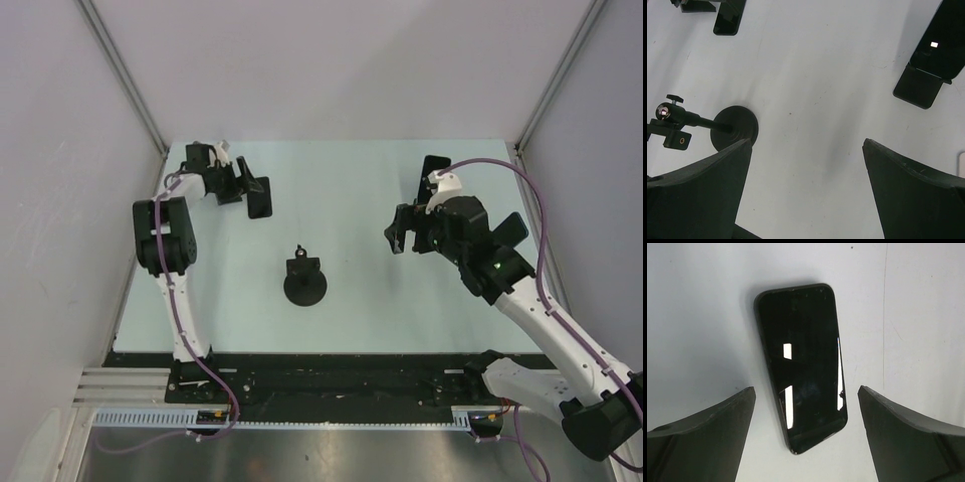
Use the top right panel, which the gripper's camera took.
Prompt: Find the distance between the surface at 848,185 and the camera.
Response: 358 mm

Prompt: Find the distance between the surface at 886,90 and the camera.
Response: 379 mm

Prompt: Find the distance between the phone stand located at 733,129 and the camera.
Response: 425 mm

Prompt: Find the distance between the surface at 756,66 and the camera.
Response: 460 mm

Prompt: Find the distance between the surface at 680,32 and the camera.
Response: 542 mm

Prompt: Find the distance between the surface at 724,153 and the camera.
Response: 110 mm

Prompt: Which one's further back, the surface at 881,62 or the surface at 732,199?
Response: The surface at 881,62

